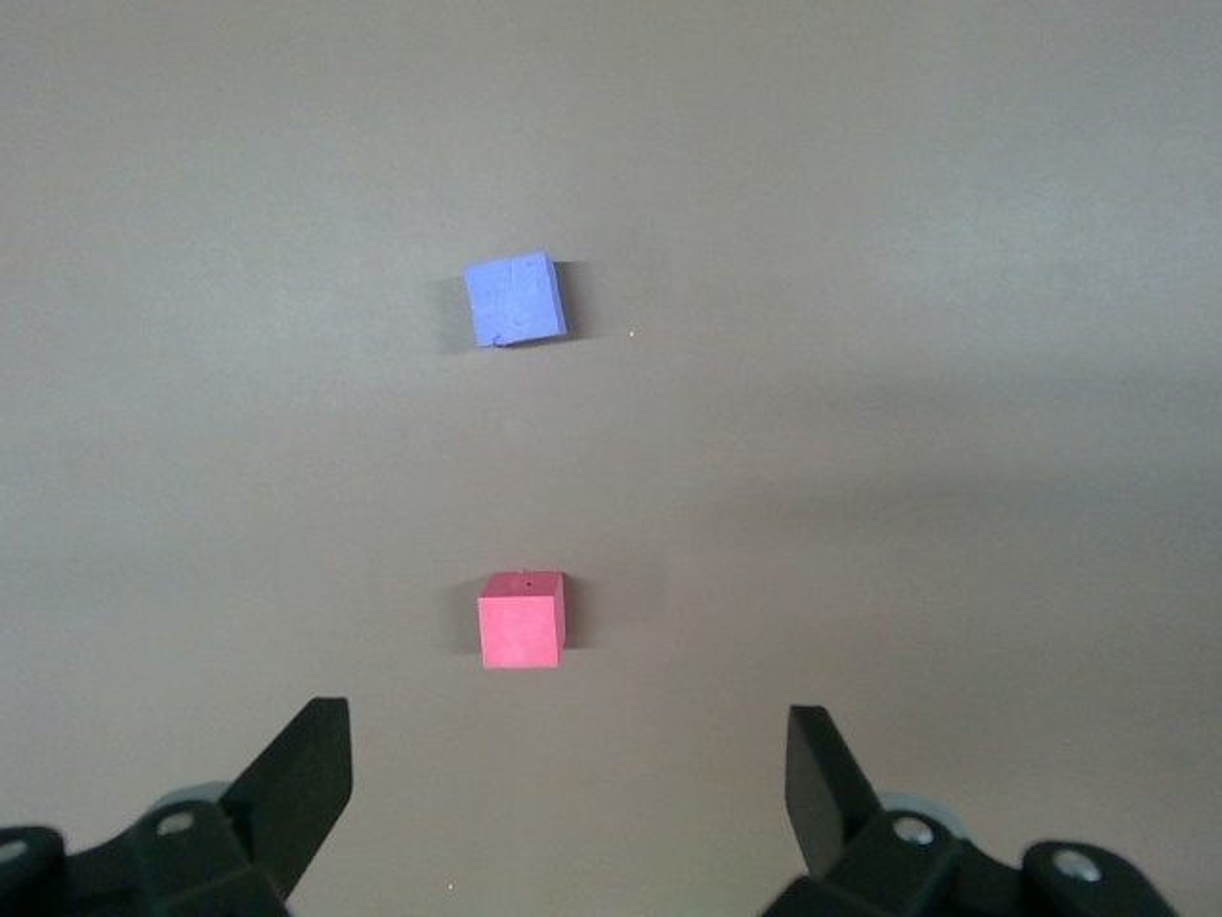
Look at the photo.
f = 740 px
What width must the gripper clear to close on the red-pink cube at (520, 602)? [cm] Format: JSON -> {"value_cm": 6.5}
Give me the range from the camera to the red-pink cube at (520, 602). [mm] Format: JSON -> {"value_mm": 572}
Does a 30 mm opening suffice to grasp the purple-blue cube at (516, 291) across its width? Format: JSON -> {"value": false}
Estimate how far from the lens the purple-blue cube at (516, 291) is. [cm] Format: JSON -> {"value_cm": 53.3}
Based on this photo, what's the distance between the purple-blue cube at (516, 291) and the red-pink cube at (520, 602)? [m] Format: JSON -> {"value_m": 0.234}
